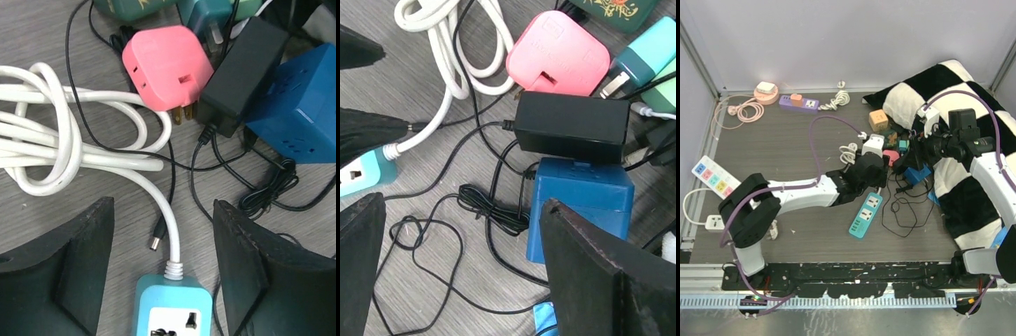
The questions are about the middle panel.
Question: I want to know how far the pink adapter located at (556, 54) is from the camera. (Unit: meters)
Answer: Around 0.271 m

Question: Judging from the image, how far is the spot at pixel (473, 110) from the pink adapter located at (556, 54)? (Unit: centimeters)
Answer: Around 8.1 cm

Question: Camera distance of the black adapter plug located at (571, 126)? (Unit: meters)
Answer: Around 0.244 m

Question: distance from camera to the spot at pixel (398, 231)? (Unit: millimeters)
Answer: Around 317 mm

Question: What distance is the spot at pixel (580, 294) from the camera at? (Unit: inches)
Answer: Around 4.0 in

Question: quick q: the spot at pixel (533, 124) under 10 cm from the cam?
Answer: Nope

